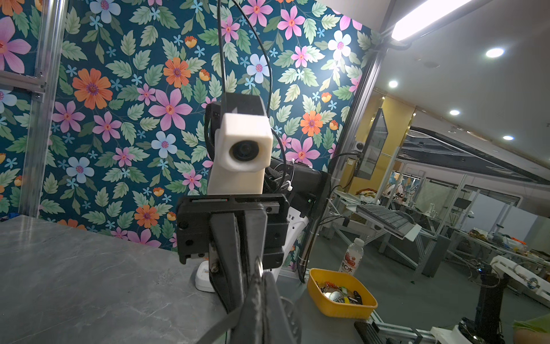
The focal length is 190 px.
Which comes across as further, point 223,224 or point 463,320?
point 463,320

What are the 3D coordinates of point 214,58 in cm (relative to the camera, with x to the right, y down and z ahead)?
(-16.9, -37.2, 65.9)

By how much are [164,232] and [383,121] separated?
35.07 inches

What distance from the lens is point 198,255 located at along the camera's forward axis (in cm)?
18.7

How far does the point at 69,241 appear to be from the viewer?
1.931 feet

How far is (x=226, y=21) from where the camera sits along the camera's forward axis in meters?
0.64

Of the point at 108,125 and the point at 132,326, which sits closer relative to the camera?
the point at 132,326

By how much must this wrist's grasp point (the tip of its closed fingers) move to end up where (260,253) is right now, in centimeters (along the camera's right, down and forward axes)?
(-0.2, 0.4, 4.9)

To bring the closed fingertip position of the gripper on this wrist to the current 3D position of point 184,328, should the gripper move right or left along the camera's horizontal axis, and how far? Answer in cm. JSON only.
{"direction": "left", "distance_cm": 19.2}

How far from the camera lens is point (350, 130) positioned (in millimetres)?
731

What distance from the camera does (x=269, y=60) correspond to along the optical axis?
678 millimetres

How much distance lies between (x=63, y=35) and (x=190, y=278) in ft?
2.69

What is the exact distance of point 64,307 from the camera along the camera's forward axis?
1.384ft

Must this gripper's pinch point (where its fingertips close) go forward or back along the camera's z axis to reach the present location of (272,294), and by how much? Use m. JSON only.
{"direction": "back", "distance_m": 0.018}

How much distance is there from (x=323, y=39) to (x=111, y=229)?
1.02 m

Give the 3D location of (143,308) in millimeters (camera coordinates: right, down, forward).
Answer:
(-301, 313, 479)

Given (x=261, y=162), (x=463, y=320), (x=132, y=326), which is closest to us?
(x=261, y=162)

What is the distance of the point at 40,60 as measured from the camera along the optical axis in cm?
58.0

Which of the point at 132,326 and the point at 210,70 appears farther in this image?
the point at 210,70

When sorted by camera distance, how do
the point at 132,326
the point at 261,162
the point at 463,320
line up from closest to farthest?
the point at 261,162 → the point at 132,326 → the point at 463,320

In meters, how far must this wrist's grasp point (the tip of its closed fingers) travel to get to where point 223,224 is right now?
0.07

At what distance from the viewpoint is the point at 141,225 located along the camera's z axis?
2.432ft

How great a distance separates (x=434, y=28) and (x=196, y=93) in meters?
0.72

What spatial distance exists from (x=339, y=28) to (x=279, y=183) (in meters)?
0.68

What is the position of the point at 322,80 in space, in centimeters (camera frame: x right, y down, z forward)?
(21.6, -32.5, 70.9)

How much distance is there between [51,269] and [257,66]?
2.639 ft

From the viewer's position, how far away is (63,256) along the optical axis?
0.54m
